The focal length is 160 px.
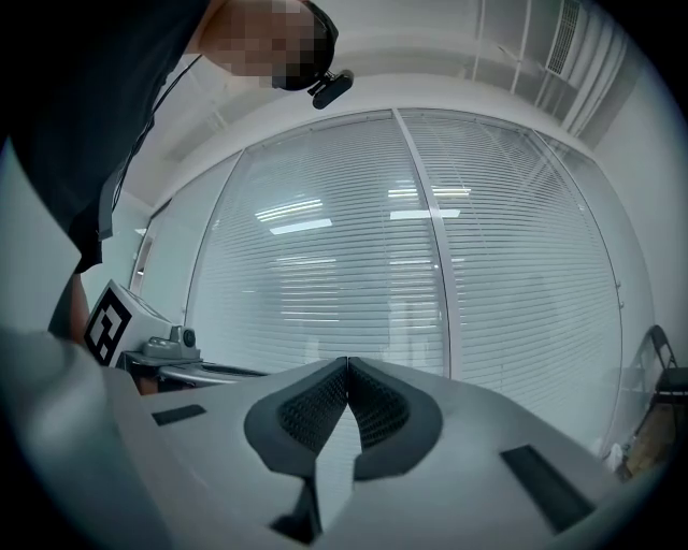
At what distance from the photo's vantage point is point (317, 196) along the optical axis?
60.4 centimetres

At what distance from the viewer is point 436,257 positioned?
0.43 meters

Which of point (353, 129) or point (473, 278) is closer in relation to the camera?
point (473, 278)

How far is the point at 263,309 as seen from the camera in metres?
0.50

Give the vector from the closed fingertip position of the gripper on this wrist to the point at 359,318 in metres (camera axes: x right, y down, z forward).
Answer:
(0.038, 0.058, 0.323)

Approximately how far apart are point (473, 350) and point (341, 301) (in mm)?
379

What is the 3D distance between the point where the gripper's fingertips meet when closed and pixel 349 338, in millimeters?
332

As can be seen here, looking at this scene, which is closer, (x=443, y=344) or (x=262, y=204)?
(x=443, y=344)

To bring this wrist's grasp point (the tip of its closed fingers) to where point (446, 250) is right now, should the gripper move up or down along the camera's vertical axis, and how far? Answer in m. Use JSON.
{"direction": "up", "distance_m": 0.130}

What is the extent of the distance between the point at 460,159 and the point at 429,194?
29.3cm

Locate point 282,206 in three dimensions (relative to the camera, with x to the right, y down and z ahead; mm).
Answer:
(-281, -303, 632)

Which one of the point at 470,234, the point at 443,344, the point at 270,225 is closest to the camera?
the point at 443,344

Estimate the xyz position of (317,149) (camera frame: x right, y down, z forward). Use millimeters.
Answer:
(-161, -679, 723)

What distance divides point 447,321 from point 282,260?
1.788 ft

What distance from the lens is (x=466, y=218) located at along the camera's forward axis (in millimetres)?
438

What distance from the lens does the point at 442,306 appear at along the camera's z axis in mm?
387

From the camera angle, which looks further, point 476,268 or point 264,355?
point 264,355

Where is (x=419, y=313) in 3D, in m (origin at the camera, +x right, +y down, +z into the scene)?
(0.187, 0.093, 0.398)

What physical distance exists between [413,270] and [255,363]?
1.876 feet

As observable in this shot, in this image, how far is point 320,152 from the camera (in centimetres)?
71.0

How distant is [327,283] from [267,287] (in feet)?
0.73

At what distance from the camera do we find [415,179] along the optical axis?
20.67 inches

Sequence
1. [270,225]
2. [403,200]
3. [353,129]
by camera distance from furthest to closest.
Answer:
[353,129], [270,225], [403,200]

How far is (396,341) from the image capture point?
39.2 centimetres

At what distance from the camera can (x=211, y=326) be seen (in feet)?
1.75

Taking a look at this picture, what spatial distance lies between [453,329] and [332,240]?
438 mm

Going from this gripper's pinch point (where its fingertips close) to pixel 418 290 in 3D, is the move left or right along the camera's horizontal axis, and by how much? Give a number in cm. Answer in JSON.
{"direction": "right", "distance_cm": 19.7}
